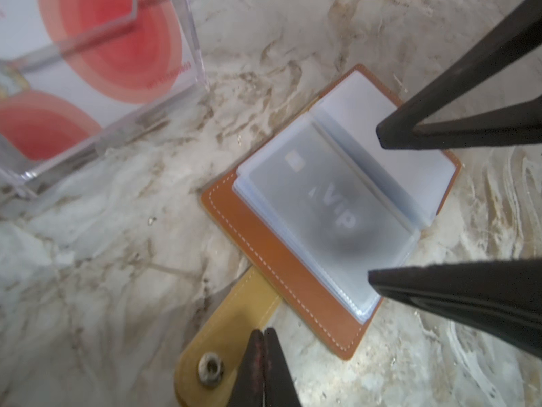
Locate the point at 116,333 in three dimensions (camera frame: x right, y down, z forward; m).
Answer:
(-0.065, 0.051, 0.091)

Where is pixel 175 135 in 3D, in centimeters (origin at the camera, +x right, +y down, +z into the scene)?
(-5.3, -3.5, 12.6)

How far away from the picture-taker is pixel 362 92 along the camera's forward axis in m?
0.161

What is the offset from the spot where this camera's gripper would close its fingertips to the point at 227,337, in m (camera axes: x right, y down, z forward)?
(-0.014, -0.002, 0.002)

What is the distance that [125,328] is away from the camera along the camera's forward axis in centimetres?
9.3

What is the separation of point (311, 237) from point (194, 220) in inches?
2.37

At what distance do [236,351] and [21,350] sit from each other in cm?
8.2

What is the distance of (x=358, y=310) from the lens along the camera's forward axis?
0.115m

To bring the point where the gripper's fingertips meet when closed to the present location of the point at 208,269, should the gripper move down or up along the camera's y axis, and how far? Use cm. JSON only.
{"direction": "up", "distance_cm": 2.5}

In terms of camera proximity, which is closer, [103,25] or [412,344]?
[103,25]

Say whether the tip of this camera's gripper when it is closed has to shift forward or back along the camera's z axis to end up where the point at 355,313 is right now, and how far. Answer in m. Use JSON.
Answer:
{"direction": "forward", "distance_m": 0.023}

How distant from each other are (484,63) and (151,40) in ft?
0.441

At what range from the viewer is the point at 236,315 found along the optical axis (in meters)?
0.099

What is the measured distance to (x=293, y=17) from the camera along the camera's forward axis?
183mm

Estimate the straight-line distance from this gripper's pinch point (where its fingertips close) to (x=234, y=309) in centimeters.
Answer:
1.8

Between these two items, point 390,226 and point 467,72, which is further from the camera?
point 390,226

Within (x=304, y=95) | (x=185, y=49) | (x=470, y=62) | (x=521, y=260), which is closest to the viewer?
(x=521, y=260)

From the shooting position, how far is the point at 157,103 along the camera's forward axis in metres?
0.121

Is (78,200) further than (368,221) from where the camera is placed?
No

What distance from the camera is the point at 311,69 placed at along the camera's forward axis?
17.0 cm

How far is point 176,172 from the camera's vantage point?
0.393 ft

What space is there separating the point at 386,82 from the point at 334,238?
13.6 centimetres

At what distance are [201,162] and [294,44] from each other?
114 millimetres

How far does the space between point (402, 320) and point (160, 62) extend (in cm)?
18.0

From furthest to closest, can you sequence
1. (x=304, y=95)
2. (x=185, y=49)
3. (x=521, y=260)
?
(x=304, y=95)
(x=185, y=49)
(x=521, y=260)

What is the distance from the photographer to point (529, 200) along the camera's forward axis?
187mm

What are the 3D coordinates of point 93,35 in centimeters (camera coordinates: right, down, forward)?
(-7.3, -6.4, 9.4)
